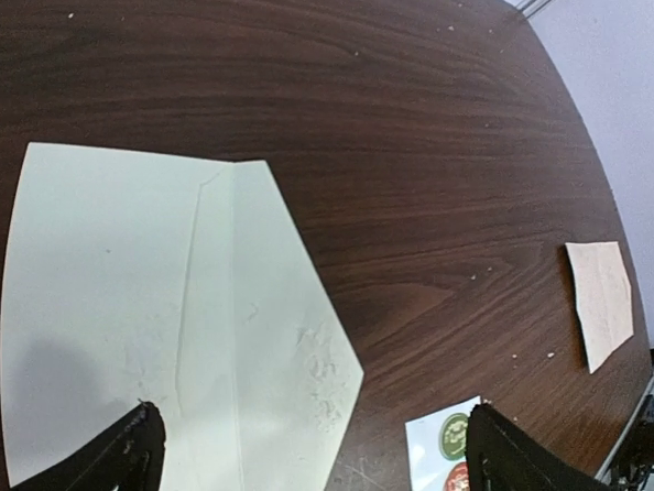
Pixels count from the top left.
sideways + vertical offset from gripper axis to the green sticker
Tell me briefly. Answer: 9 centimetres to the right and 11 centimetres down, roughly.
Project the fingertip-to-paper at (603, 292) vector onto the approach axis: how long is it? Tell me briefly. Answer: Around 23 centimetres to go.
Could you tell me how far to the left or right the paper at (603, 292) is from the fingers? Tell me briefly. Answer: Probably 35 centimetres to the right.
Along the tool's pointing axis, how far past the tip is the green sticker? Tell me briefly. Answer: Close to 7 centimetres.
